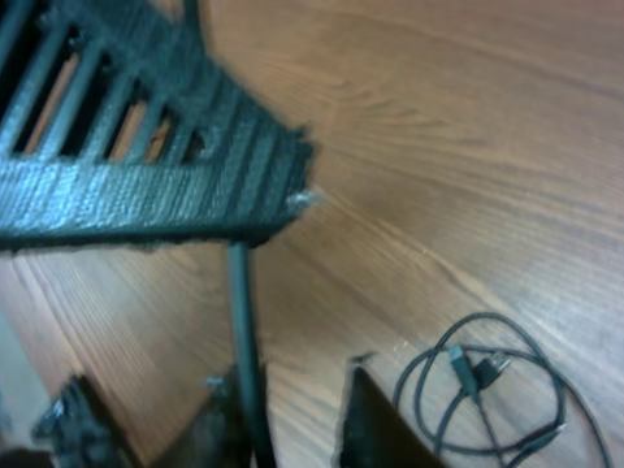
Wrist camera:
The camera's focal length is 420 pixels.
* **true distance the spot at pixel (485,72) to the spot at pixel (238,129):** 44 cm
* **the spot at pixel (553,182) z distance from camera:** 38 cm
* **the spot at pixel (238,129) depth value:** 6 cm
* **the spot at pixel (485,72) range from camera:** 43 cm
